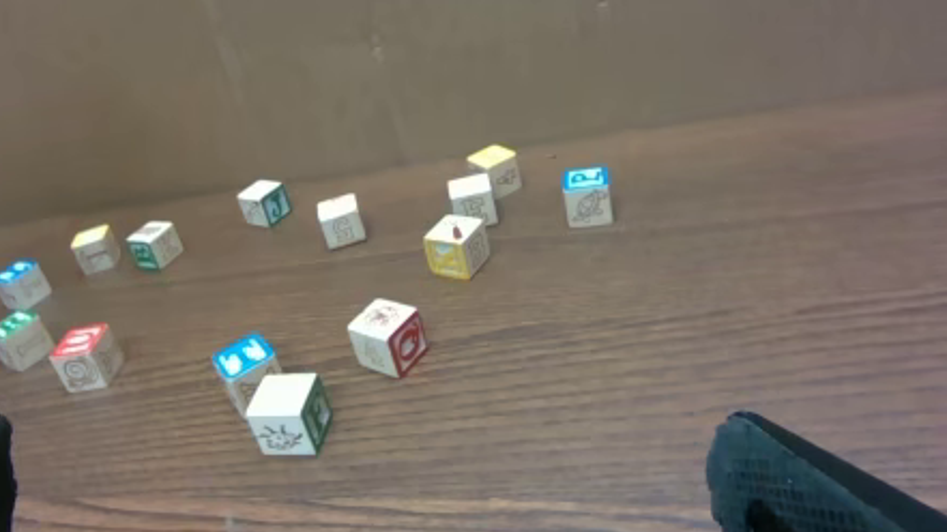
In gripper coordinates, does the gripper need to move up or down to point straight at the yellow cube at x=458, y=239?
Shift down.
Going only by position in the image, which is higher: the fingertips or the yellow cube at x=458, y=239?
In the image, the yellow cube at x=458, y=239 appears higher than the fingertips.
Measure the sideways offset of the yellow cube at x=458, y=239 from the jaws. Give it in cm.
5.0 centimeters to the right, roughly.
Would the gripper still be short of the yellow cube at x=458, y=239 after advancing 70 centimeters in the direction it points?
no
